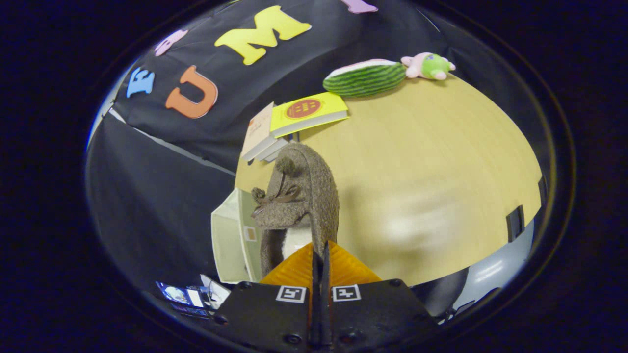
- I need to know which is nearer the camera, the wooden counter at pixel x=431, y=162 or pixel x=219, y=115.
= wooden counter at pixel x=431, y=162
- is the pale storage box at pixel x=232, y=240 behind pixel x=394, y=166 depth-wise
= yes
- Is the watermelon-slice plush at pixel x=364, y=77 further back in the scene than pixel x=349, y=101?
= no
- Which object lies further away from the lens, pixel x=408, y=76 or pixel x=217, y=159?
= pixel x=217, y=159
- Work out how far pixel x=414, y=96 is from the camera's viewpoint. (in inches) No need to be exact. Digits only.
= 15
